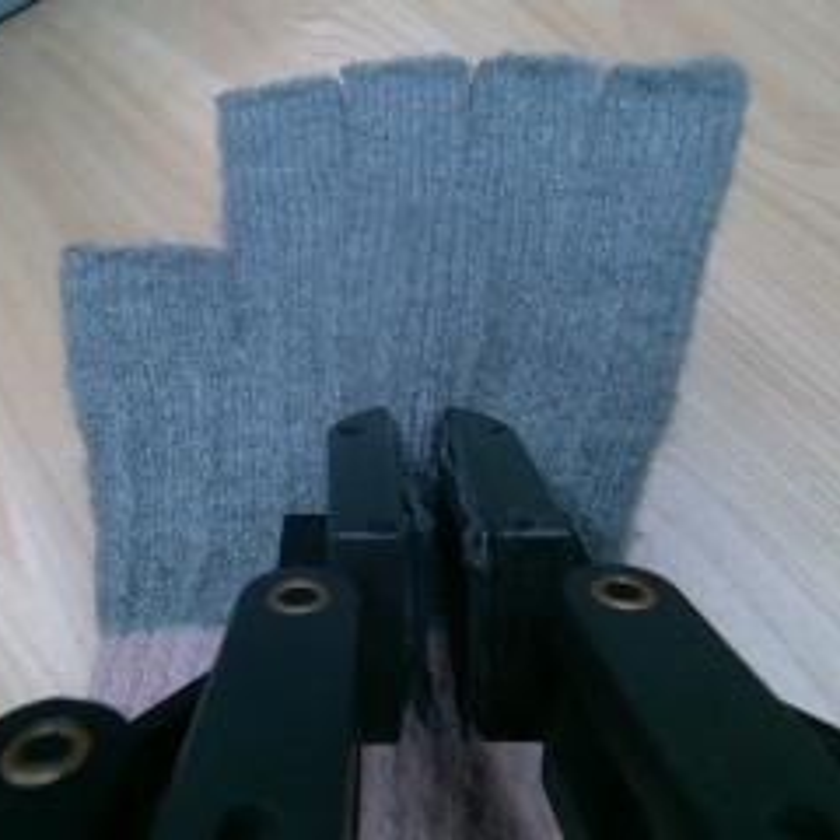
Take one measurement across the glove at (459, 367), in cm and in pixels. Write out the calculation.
Actual size ~ 10.1 cm
Edges: (76, 404), (682, 347)
Size in the image = sqrt((682 - 76)**2 + (404 - 347)**2) = 609 px
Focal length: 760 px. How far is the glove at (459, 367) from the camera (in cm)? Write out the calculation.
Depth = focal length * actual size / size in the image = 760 * 10.1 / 609 = 12.6 cm
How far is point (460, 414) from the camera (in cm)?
10.7
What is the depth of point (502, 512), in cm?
7.8
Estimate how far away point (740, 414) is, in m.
0.182
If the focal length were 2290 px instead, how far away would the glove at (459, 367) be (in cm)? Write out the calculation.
Depth = focal length * actual size / size in the image = 2290 * 10.1 / 609 = 38.0 cm
